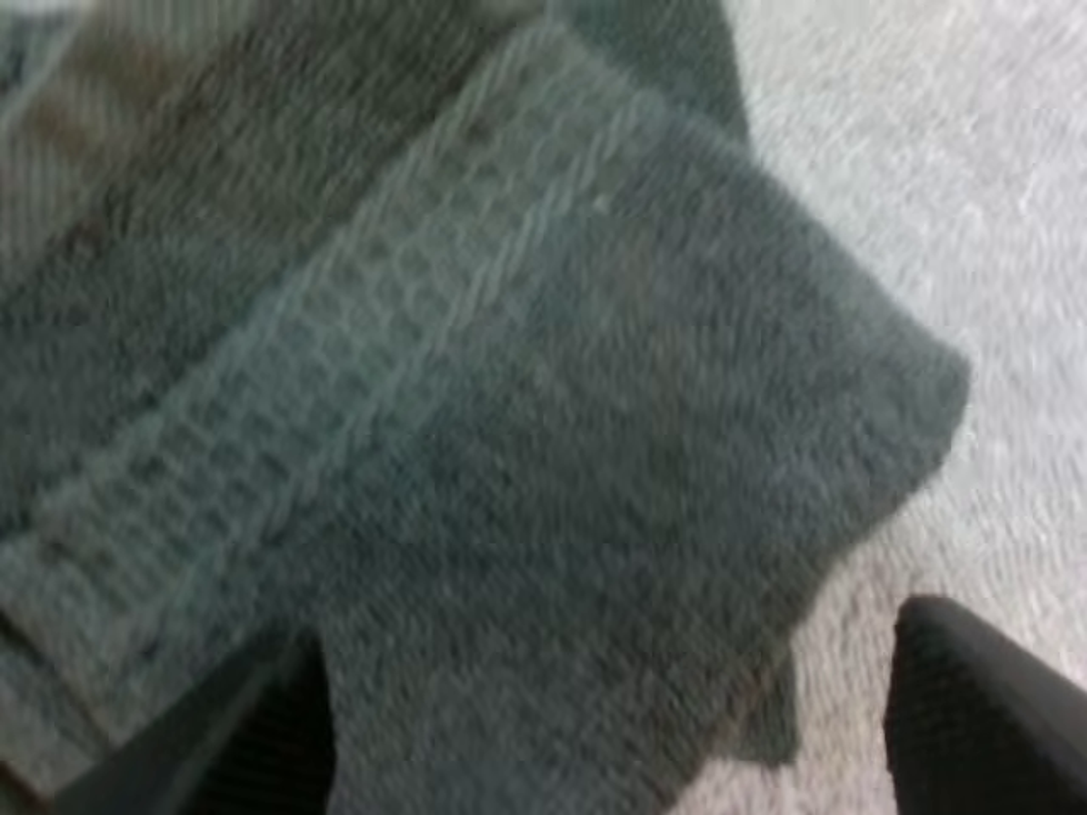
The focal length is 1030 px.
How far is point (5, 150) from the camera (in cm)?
16.2
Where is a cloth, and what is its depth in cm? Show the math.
Pixel: (549, 420)
Edge pixels: (115, 172), (742, 720)
Apparent span = √((742 − 115)² + (720 − 172)²) = 833 px
True span ≈ 13.2 cm
Depth = focal length × true span / apparent span = 1030 × 13.2 / 833 = 16.3 cm
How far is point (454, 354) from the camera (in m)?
0.167
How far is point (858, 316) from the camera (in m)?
0.171
